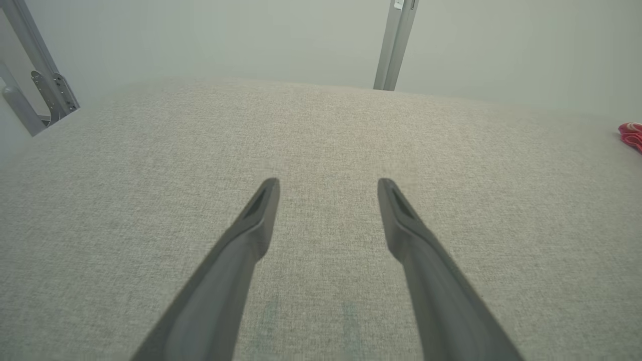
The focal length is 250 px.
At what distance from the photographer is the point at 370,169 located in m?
0.243

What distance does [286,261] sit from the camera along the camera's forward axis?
0.171 metres

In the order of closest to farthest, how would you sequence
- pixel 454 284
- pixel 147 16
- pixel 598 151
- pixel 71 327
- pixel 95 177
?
pixel 454 284, pixel 71 327, pixel 95 177, pixel 598 151, pixel 147 16

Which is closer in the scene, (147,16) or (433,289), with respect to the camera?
(433,289)

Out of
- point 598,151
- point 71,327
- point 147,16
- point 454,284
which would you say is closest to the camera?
point 454,284

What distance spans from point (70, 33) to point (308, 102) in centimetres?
80.0

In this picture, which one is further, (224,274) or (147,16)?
(147,16)

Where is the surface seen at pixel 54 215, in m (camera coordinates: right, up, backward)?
(-0.211, -0.034, -0.181)

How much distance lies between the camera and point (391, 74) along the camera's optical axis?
2.427ft

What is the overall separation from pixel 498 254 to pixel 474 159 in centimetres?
12.0

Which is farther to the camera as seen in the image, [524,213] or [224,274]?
[524,213]

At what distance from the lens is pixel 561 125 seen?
378 millimetres

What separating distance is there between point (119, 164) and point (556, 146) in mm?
512

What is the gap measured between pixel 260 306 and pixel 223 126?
20.9cm

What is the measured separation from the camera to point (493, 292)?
0.166 m

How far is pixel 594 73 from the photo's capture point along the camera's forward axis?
712 mm

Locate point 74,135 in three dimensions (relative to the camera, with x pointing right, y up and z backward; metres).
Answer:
(-0.283, 0.043, -0.267)

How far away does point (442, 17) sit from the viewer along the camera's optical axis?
0.640m

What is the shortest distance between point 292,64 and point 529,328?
0.727 metres

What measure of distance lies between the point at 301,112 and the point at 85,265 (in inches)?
10.13

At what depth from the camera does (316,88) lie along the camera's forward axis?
0.408 metres

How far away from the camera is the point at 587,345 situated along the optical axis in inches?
5.74

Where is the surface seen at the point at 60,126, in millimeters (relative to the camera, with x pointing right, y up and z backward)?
(-324, 57, -286)
